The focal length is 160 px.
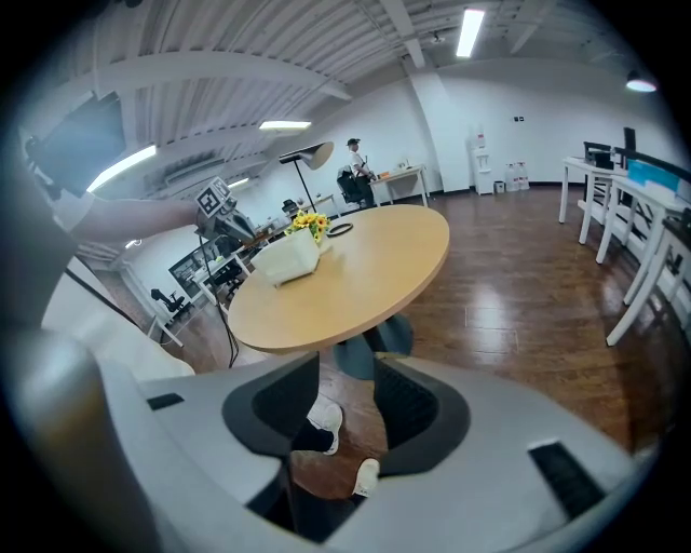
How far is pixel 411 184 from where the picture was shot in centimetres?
318.6

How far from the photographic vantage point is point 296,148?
144.30 inches

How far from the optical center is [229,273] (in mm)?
2735

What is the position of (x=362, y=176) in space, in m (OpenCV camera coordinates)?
(0.300, -1.914, 2.932)

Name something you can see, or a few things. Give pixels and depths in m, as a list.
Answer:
- box [288,257]: 0.483 m

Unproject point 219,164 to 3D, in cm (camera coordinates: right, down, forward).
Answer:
(-327.0, -280.1, 308.5)

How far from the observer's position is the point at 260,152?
3976 mm

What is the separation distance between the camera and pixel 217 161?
2.996 metres

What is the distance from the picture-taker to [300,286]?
49.1 cm

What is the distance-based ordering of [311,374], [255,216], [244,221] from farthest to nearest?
[255,216], [244,221], [311,374]

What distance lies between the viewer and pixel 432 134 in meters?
2.356

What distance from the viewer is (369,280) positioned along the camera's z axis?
38.6 cm

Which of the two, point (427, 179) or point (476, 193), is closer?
point (476, 193)

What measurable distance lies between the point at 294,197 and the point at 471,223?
4582 millimetres

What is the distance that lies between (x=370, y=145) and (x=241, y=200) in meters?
4.531

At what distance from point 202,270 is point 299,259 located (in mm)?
3005

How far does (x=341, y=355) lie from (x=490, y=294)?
112.9cm

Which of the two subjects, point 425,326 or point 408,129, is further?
point 408,129
